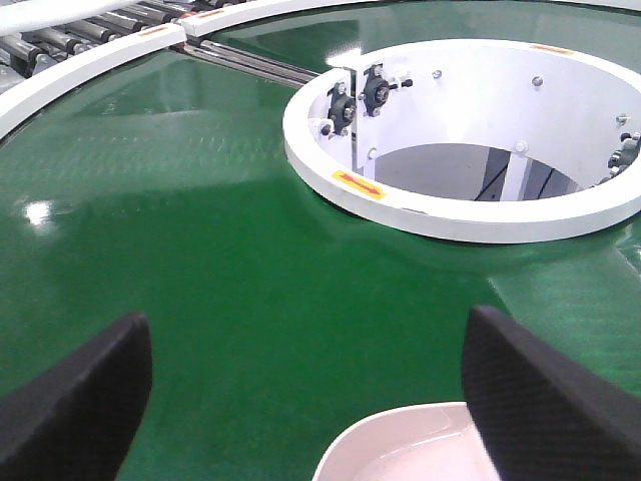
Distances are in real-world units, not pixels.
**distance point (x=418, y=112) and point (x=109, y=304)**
Straight line: 0.773 m.

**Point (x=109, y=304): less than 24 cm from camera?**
no

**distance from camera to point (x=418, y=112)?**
Around 1.071 m.

